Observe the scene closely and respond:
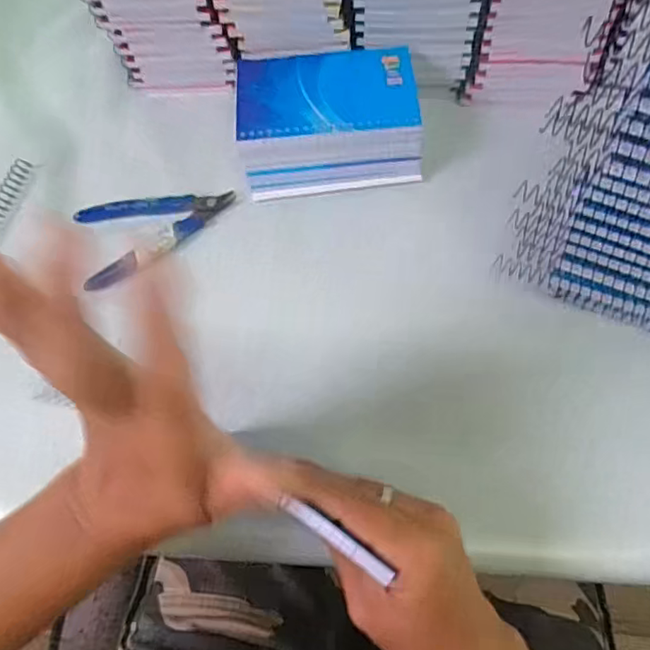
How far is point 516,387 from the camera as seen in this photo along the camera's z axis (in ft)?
1.193

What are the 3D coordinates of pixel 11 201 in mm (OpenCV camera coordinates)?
(-249, -98, 443)

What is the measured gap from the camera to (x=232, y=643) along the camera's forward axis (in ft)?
1.359

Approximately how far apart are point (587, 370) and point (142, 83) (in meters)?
0.417

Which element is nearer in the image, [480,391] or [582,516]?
[582,516]

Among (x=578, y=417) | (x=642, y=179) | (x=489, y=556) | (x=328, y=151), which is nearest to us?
(x=642, y=179)

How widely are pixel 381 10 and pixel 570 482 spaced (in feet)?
1.125

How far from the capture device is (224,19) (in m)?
0.412

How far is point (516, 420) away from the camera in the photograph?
1.171 feet

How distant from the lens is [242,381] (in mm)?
367

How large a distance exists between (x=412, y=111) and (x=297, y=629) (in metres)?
0.391

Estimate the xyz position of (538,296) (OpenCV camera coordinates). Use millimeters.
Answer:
(144, -19, 376)

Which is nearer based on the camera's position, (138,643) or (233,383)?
(233,383)

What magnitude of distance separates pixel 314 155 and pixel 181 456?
271 mm

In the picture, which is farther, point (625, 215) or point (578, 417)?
point (578, 417)

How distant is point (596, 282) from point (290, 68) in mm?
265

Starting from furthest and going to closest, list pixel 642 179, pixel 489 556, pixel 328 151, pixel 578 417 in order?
pixel 328 151, pixel 578 417, pixel 489 556, pixel 642 179

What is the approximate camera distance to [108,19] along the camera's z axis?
42.7cm

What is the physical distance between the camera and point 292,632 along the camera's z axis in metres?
0.421

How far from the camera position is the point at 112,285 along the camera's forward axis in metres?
0.395

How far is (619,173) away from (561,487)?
0.598 feet

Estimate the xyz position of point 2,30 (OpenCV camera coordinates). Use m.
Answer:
(-0.306, -0.279, 0.528)

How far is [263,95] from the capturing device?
0.404 m
